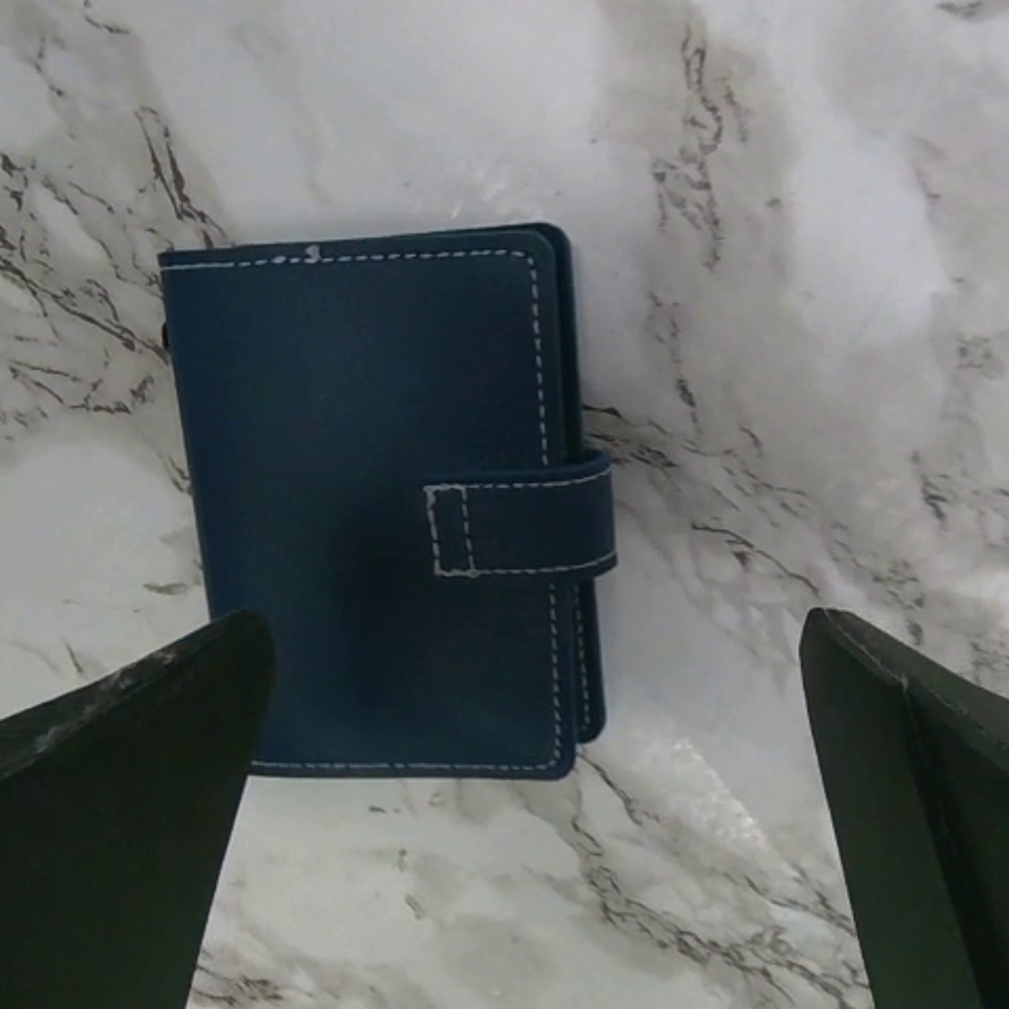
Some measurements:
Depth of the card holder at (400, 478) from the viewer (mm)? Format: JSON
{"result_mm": 167}
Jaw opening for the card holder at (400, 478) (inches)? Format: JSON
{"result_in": 3.2}
